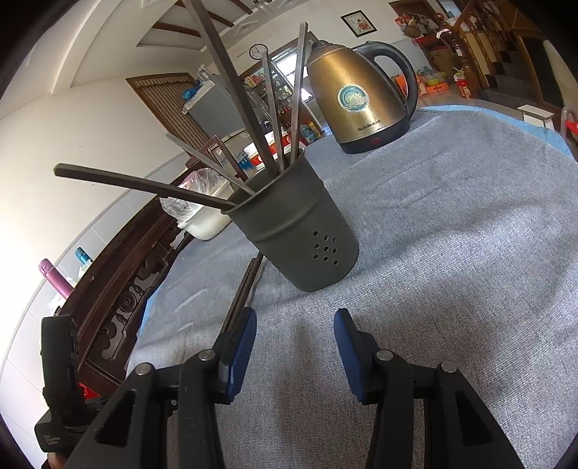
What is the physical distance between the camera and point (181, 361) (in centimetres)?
23.6

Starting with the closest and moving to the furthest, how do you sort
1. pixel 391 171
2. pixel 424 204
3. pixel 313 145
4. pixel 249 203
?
pixel 249 203 → pixel 424 204 → pixel 391 171 → pixel 313 145

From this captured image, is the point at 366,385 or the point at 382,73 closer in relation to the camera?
the point at 366,385

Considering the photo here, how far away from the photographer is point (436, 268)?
130mm

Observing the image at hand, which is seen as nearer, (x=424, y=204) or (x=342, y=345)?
(x=342, y=345)

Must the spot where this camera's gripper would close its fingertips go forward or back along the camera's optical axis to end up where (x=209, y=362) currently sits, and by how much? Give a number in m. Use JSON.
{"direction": "back", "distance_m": 0.057}

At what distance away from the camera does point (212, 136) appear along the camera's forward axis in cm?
262.9

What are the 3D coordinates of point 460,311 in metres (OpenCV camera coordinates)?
(0.102, 0.035, 0.104)

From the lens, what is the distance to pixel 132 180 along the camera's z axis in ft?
0.321

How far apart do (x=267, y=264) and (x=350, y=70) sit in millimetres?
349

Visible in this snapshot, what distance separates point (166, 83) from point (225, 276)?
11.830 feet

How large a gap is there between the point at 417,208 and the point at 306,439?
21.1 cm

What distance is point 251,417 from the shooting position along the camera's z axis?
5.26 inches

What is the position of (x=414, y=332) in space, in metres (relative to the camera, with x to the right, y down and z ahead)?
(0.075, 0.048, 0.116)

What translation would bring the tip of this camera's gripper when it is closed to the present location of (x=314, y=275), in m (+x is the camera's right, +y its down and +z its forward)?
(0.016, -0.020, 0.050)

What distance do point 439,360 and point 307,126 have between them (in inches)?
175.00

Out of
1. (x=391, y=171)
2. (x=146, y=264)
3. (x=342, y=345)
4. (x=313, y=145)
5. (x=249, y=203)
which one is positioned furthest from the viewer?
(x=313, y=145)

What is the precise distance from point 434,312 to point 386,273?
0.049m

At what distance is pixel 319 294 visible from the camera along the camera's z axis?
0.607ft

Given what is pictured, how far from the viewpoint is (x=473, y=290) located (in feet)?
0.342

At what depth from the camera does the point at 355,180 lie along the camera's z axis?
29.9 cm

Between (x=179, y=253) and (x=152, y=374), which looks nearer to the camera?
(x=152, y=374)

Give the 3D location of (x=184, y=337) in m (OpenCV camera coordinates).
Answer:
(-0.152, 0.117, 0.269)

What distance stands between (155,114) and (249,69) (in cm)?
250.9

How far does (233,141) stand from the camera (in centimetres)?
200.0

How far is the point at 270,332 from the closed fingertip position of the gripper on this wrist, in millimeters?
73

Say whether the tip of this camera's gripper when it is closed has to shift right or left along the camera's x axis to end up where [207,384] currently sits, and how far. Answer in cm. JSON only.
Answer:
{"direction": "left", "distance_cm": 3.1}
